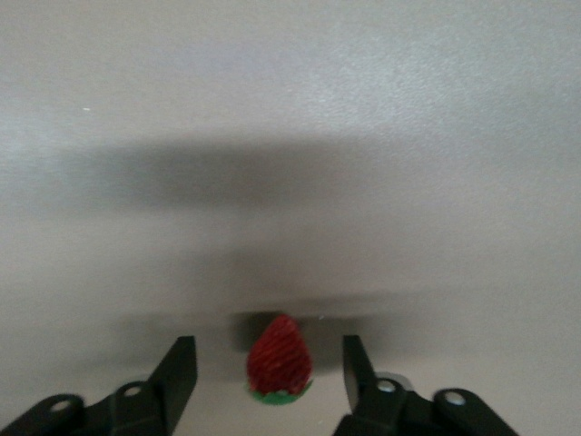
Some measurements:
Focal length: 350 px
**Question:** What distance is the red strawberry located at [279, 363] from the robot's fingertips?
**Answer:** Around 16 millimetres

